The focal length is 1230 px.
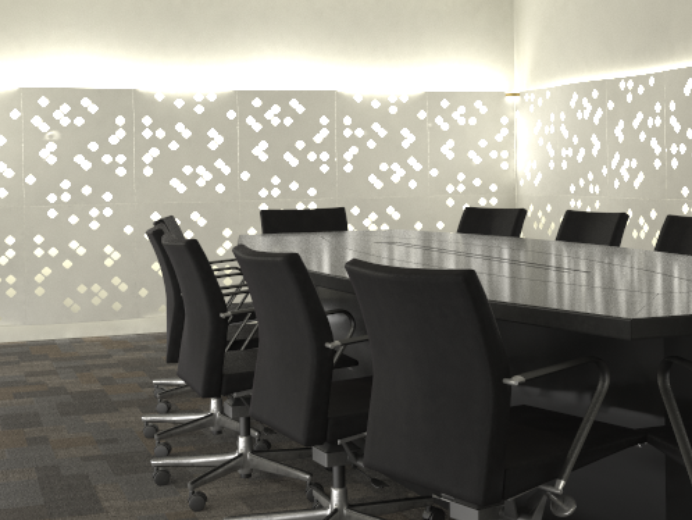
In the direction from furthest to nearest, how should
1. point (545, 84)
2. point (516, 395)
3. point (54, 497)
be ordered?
1. point (545, 84)
2. point (54, 497)
3. point (516, 395)

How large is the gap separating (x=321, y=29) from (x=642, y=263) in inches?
171

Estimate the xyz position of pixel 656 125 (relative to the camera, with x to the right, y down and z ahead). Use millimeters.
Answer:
(1586, -682, 6165)

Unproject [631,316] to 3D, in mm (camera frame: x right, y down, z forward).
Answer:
(545, 108, 2328)

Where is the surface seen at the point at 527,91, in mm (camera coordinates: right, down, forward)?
(1136, -1058, 7620)

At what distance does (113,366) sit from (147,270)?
113 centimetres

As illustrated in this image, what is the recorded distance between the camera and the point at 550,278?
312 cm

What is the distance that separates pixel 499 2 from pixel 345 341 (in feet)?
17.8

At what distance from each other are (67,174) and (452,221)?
233cm

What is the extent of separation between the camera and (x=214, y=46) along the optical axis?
7.32m

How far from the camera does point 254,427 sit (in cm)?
460

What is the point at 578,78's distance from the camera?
708 cm

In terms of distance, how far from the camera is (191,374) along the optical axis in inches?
144

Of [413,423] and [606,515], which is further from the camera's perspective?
[606,515]

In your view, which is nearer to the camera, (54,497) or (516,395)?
(516,395)

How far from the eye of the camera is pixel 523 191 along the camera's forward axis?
25.2 feet

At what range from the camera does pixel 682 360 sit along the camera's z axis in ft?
7.75

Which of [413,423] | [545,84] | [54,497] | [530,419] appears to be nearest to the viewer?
[413,423]

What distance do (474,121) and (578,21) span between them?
109cm

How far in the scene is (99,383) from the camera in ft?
18.6

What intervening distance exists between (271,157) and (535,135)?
5.32ft

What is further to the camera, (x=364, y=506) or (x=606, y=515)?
(x=364, y=506)

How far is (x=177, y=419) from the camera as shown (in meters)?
4.44
